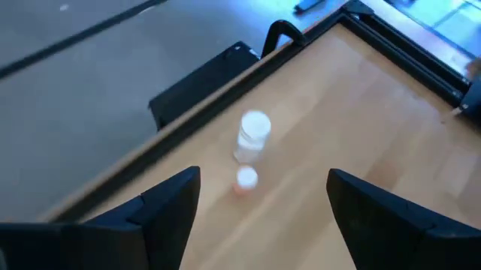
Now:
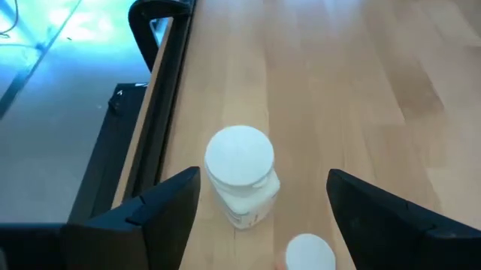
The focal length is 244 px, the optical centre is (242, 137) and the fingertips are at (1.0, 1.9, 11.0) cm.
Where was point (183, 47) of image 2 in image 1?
[286, 59]
